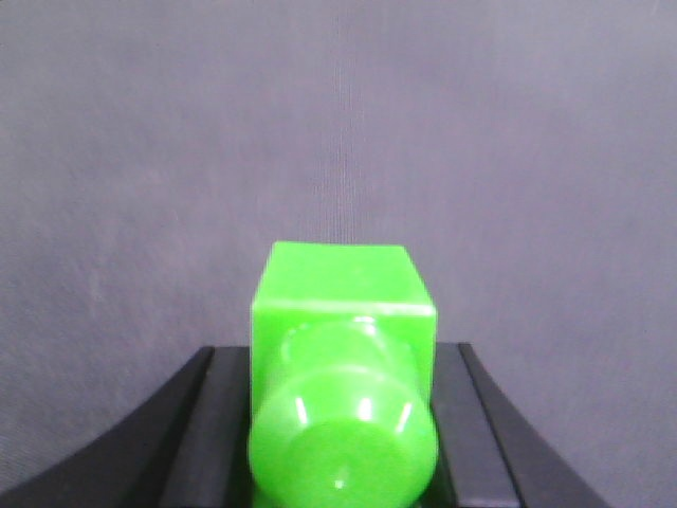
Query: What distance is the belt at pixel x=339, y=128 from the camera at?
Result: 399 millimeters
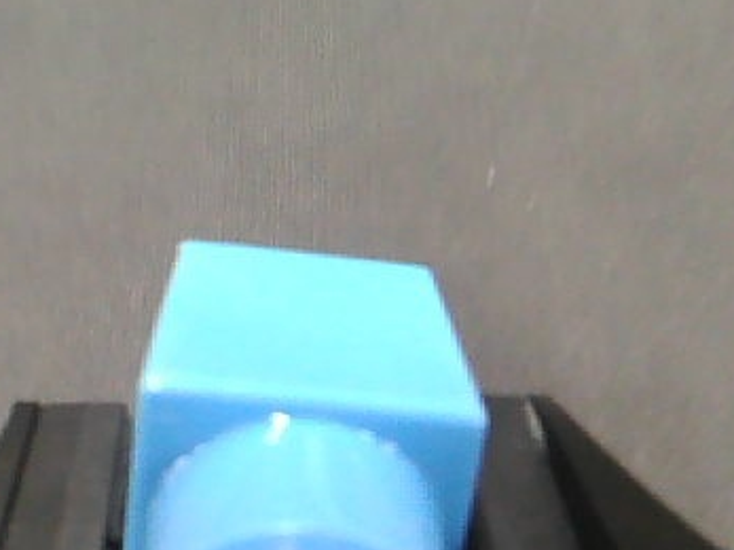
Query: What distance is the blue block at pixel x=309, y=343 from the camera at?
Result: 106 millimeters
